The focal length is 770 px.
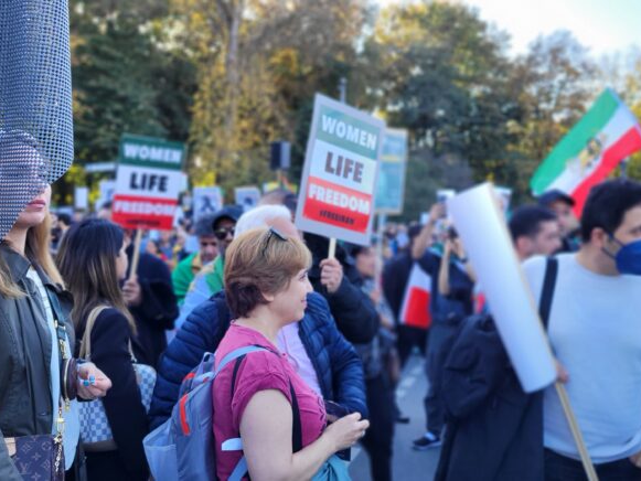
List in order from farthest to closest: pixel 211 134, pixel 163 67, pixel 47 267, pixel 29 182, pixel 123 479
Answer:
pixel 163 67 → pixel 211 134 → pixel 123 479 → pixel 47 267 → pixel 29 182

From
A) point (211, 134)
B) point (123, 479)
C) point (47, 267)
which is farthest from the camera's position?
point (211, 134)

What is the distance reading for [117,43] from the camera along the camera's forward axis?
110 feet

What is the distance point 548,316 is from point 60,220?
598 cm

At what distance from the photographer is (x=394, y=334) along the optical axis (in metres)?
9.60

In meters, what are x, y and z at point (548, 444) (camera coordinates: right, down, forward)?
(1.00, 0.89, 3.39)

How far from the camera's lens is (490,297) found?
9.32 ft

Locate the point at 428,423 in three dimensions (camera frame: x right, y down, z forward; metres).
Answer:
(1.10, 1.86, 7.92)

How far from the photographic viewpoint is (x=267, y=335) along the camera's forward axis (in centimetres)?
256

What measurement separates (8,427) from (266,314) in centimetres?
86

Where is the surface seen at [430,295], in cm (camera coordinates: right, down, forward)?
(121, 60, 851)

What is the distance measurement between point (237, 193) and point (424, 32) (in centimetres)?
3838

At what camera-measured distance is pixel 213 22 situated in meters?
28.7

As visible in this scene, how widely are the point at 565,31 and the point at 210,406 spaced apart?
158 feet

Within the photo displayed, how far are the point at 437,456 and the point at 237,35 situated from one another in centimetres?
2312

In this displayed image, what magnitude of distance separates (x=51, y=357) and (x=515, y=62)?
4961cm

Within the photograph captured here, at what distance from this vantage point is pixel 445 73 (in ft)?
150

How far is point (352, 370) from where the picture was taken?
3.33 meters

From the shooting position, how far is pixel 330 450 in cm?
244

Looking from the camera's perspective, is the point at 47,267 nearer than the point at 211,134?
Yes

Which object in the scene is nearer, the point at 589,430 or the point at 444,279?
the point at 589,430

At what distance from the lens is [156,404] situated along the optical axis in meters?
3.01

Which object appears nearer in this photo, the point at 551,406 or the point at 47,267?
the point at 47,267
